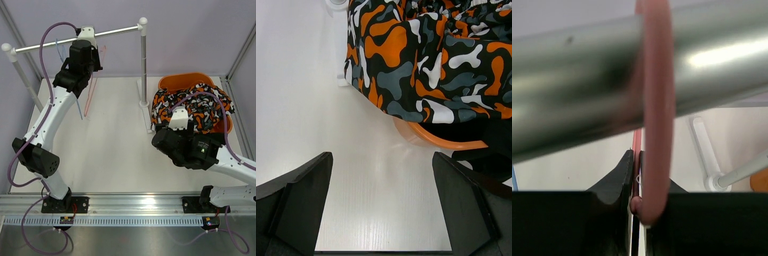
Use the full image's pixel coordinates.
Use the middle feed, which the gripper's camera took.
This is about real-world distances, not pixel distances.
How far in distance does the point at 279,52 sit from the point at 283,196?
1.352 ft

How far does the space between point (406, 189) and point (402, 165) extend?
4.4 centimetres

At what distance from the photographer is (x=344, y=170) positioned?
37.9 cm

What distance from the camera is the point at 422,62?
275 mm

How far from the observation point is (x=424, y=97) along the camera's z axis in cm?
25.7

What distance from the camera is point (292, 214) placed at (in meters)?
0.087

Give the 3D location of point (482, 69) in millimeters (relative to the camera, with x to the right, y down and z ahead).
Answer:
(120, -71, 253)

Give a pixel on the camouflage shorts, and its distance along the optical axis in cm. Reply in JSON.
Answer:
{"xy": [440, 64], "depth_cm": 26.0}

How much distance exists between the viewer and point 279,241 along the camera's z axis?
7.6 centimetres

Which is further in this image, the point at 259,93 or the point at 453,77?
the point at 259,93

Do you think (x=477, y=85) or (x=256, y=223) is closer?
(x=256, y=223)

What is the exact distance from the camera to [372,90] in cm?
27.3

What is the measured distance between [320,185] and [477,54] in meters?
0.224

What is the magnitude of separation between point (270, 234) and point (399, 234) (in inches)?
13.37

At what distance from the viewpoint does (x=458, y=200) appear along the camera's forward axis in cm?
10.1

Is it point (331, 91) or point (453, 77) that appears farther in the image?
point (331, 91)

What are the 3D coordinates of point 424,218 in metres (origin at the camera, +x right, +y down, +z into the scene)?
(0.074, 0.165, 0.376)

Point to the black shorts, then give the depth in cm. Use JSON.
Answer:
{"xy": [510, 152], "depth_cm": 22.9}

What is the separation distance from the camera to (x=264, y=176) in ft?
1.196
